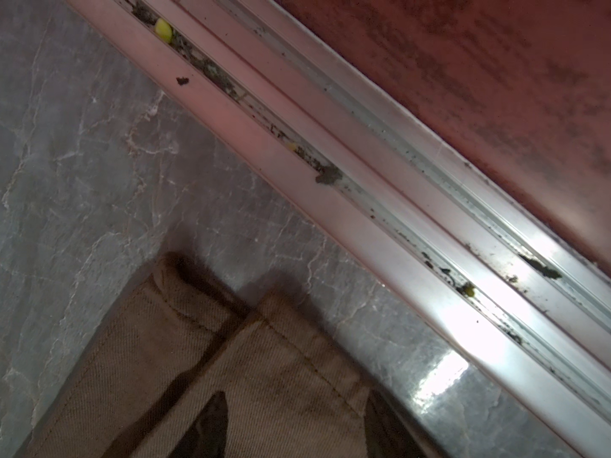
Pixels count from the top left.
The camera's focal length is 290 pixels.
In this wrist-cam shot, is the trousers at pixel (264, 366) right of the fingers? No
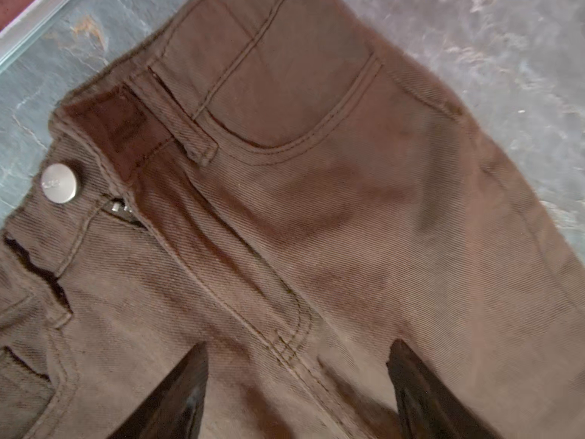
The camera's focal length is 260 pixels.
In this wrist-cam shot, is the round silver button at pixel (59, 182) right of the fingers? No
